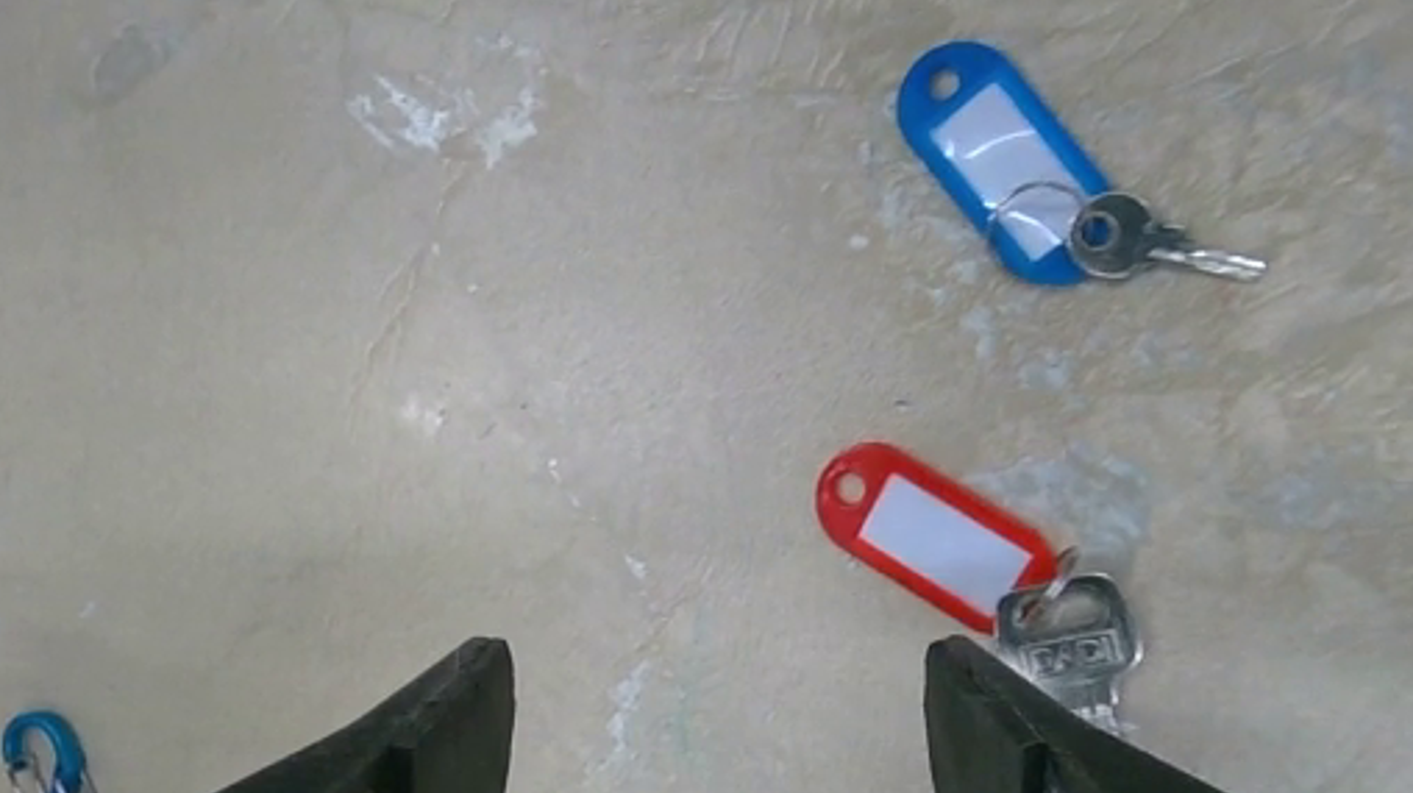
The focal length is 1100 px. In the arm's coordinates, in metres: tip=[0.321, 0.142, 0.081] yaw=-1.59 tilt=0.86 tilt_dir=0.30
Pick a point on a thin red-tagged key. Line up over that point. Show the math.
Thin red-tagged key: pixel (902, 516)
Going straight down, the gripper lands at: (840, 592)
Offset right in the image ≈ 0.013 m
Offset up in the image ≈ 0.015 m
Image right, in the arm's axes = (cos(yaw), sin(yaw)) = (cos(-1.59), sin(-1.59)) = (-0.019, -1.000)
Image up, in the arm's axes = (-sin(yaw), cos(yaw)) = (1.000, -0.019)
Move = offset right × image right + offset up × image up = 0.013 × (-0.019, -1.000) + 0.015 × (1.000, -0.019) = (0.015, -0.013) m
Target = tip + move = (0.321, 0.142) + (0.015, -0.013) = (0.336, 0.129) m
Distance to move = √(0.015² + (-0.013)²) = 0.01985 m
Lined up before the move (within 0.02 m)? 0.01985 < 0.02, so yes
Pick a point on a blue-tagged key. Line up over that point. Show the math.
Blue-tagged key: pixel (974, 123)
Going straight down, the gripper lands at: (840, 592)
Offset right in the image ≈ 0.025 m
Offset up in the image ≈ 0.086 m
Image right, in the arm's axes = (cos(yaw), sin(yaw)) = (cos(-1.59), sin(-1.59)) = (-0.019, -1.000)
Image up, in the arm's axes = (-sin(yaw), cos(yaw)) = (1.000, -0.019)
Move = offset right × image right + offset up × image up = 0.025 × (-0.019, -1.000) + 0.086 × (1.000, -0.019) = (0.086, -0.027) m
Target = tip + move = (0.321, 0.142) + (0.086, -0.027) = (0.407, 0.115) m
Distance to move = √(0.086² + (-0.027)²) = 0.090 m
Lined up before the move (within 0.02 m)? 0.090 ≥ 0.02, so no
